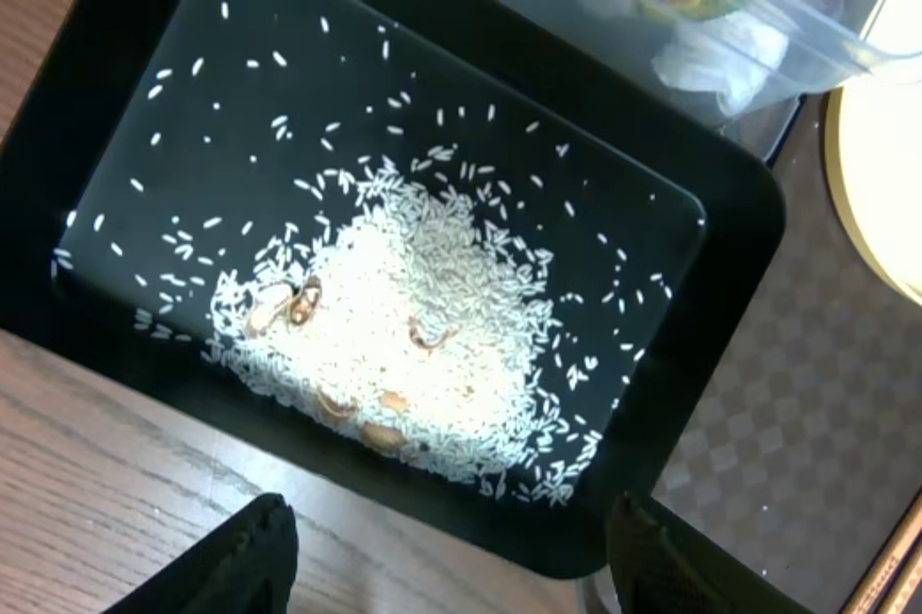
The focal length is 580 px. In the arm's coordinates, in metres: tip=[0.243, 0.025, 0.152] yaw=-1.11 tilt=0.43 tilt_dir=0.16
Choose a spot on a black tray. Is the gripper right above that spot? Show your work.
Black tray: at (551, 538)
Where the gripper would land: (396, 379)
Gap right in the image: about 0.068 m
Gap up in the image: about -0.070 m
Image right, in the arm's axes = (cos(yaw), sin(yaw)) = (cos(-1.11), sin(-1.11)) = (0.445, -0.896)
Image up, in the arm's axes = (-sin(yaw), cos(yaw)) = (0.896, 0.445)
Move = gap right * image right + gap up * image up = 0.068 * (0.445, -0.896) + (-0.070) * (0.896, 0.445) = (-0.032, -0.092) m
New position = tip + move = (0.243, 0.025) + (-0.032, -0.092) = (0.211, -0.067) m
Length of the move = sqrt((-0.032)^2 + (-0.092)^2) = 0.097 m
Lined up (within 0.02 m)? 0.097 >= 0.02, so no
